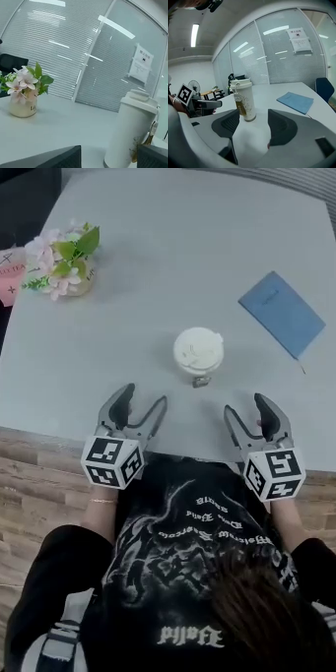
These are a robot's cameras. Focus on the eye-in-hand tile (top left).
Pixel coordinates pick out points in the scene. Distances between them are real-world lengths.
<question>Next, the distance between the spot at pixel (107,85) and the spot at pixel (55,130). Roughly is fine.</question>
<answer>A string stretched from the spot at pixel (107,85) to the spot at pixel (55,130) would measure 33 inches.</answer>
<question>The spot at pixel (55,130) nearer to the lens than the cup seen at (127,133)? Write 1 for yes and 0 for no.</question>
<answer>0</answer>
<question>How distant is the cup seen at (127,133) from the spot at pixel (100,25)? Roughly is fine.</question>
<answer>The segment joining the spot at pixel (100,25) and the cup seen at (127,133) has a length of 47 inches.</answer>
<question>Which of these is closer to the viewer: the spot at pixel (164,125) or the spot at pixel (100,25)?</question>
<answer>Weighing the spot at pixel (164,125) against the spot at pixel (100,25) for camera distance, the nearer is the spot at pixel (100,25).</answer>
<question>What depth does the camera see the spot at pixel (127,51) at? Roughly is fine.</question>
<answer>The picture puts the spot at pixel (127,51) at a depth of 41 inches.</answer>
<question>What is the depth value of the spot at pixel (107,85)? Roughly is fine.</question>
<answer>Seen from the camera, the spot at pixel (107,85) lies at a depth of 40 inches.</answer>
